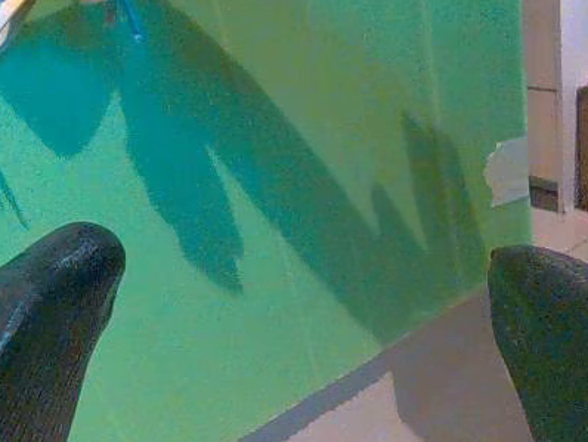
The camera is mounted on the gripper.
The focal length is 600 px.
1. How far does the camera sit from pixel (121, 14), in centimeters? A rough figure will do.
24
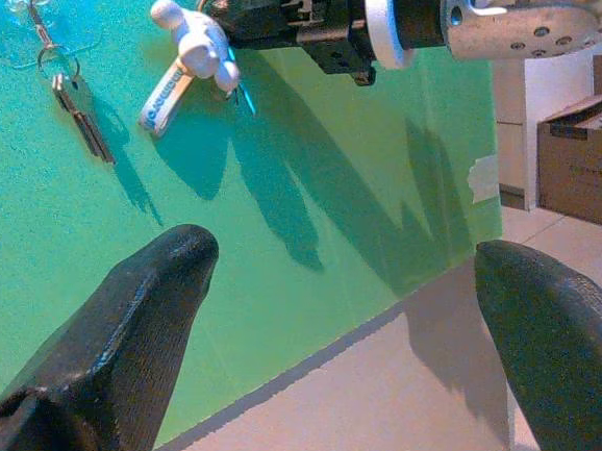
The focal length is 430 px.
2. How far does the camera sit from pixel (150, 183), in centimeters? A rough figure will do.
26
